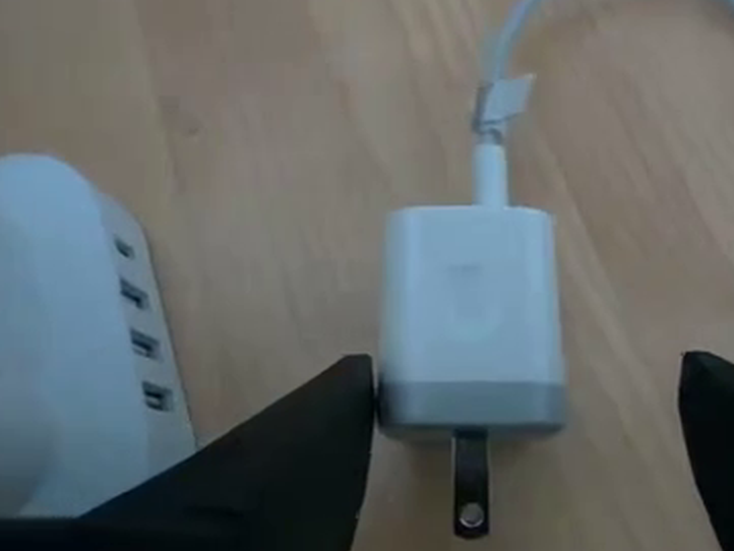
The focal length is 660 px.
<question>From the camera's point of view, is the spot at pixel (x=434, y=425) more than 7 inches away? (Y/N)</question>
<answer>N.</answer>
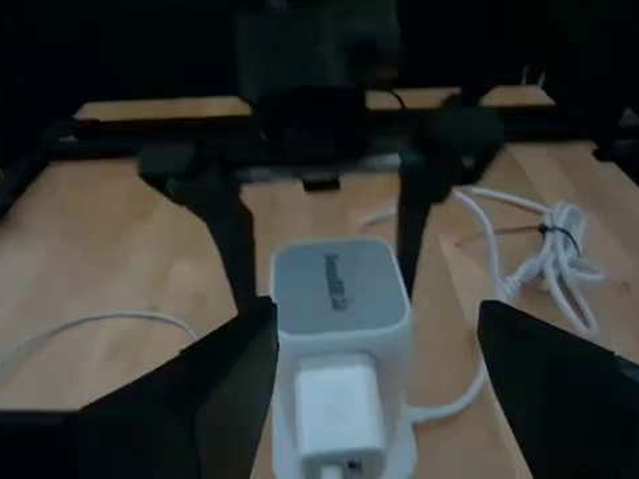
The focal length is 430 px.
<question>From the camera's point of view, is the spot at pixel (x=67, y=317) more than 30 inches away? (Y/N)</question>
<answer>N.</answer>
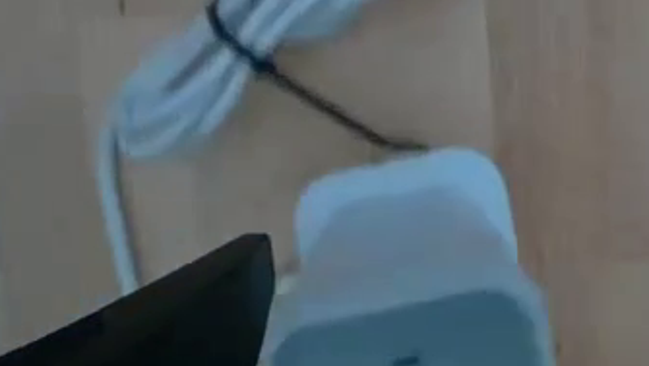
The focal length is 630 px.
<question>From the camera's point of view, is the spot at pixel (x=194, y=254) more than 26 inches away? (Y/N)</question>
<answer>N.</answer>
